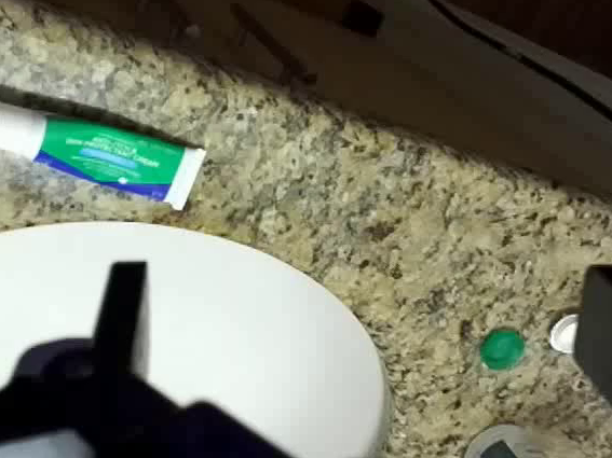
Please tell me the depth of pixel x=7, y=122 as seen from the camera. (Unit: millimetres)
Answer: around 374mm
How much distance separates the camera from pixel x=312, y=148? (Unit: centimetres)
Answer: around 46.1cm
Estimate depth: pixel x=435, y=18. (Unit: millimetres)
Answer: around 1142mm
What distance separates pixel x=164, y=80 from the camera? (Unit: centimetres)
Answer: around 41.1cm
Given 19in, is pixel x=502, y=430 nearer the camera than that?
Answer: no
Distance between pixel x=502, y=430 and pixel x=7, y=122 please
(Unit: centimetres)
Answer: around 44.9cm
